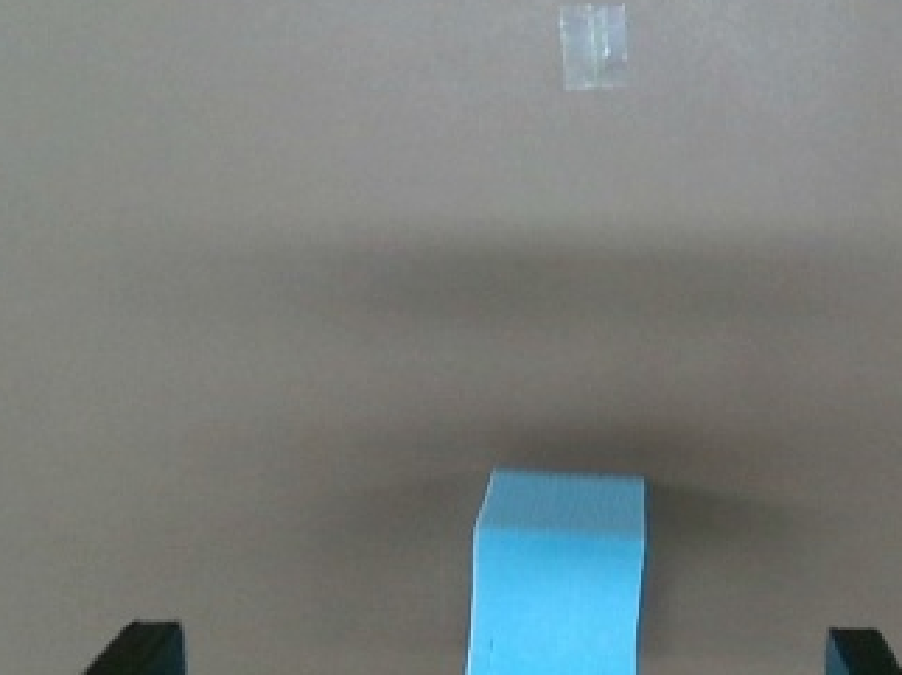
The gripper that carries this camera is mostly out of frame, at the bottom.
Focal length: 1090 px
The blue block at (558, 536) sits 20 cm from the gripper's fingertips.
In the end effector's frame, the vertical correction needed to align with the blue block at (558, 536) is 5 cm down.
